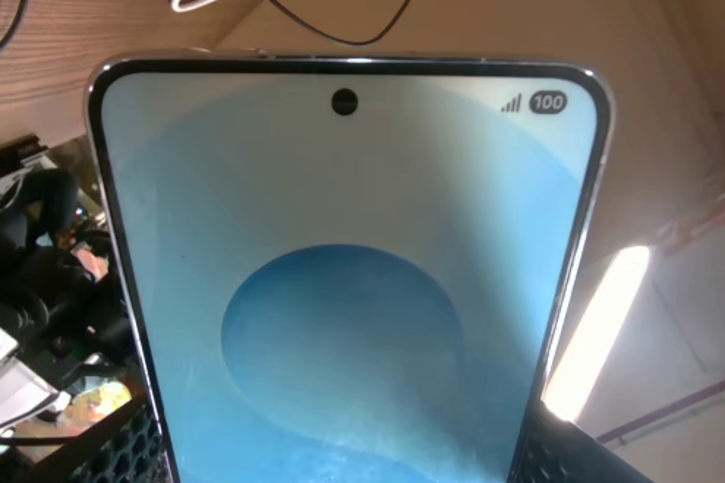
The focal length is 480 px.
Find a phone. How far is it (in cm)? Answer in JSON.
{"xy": [347, 196], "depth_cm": 7.0}
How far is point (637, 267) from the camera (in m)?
2.337
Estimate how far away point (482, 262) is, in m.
0.074
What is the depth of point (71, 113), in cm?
56.4
